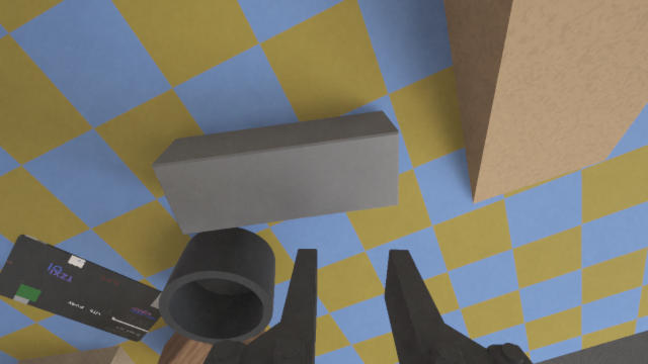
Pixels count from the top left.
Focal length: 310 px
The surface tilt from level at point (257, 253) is 88 degrees.
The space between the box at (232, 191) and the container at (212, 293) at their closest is 17 mm.
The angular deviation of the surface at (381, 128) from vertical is 1 degree.
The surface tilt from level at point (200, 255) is 89 degrees.
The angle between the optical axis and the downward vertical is 30 degrees.
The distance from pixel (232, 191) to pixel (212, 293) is 90 mm.
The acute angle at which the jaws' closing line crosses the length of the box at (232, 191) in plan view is 7 degrees.
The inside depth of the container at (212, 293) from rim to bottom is 28 mm.
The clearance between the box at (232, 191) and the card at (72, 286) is 73 mm.
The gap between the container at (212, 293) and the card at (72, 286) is 21 mm.
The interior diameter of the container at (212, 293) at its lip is 45 mm.
